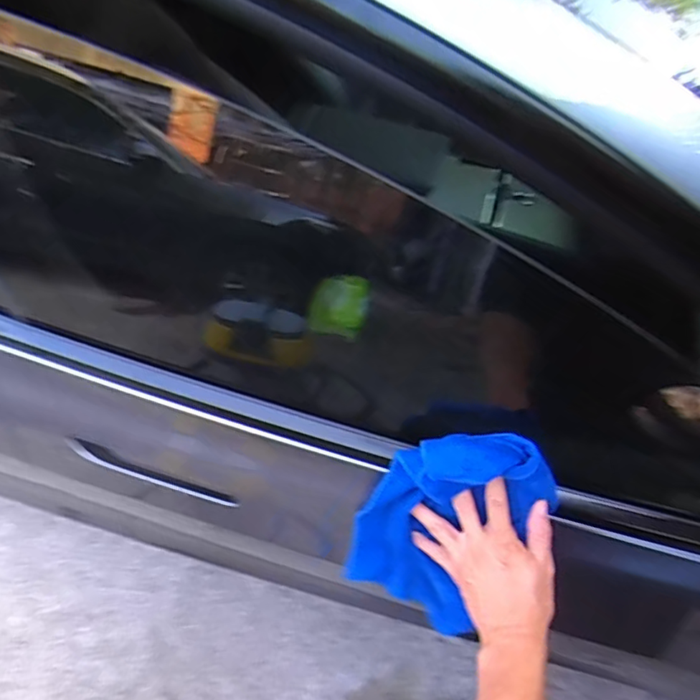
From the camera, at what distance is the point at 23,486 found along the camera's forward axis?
3.326 ft

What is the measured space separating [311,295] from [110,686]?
3.335 ft

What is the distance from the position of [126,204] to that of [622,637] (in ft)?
3.57

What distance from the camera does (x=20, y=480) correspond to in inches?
40.21

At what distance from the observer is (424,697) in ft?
4.07

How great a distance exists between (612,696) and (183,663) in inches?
39.86

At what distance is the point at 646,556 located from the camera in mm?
554

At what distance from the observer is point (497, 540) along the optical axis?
511mm

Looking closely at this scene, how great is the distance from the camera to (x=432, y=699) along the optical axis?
4.068 feet

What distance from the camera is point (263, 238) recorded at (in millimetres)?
1212

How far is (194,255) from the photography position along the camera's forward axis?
1156mm

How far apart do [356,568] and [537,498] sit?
25.6 centimetres

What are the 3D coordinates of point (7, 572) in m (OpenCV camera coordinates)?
(-0.868, 0.565, 1.351)

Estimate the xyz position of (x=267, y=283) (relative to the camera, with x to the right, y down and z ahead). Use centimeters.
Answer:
(-18.8, -15.2, 121.9)

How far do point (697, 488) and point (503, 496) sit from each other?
287 mm

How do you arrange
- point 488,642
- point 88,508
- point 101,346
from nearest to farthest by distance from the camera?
point 488,642
point 101,346
point 88,508

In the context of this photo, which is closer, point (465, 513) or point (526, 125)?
point (526, 125)

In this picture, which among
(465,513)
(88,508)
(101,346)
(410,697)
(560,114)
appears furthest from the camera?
(410,697)

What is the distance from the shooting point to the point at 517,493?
0.51 metres

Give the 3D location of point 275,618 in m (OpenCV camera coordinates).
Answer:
(-0.186, 0.666, 1.320)

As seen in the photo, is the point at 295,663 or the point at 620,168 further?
the point at 295,663

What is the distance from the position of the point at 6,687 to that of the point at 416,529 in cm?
120.7

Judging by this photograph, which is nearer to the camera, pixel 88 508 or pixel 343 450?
pixel 343 450
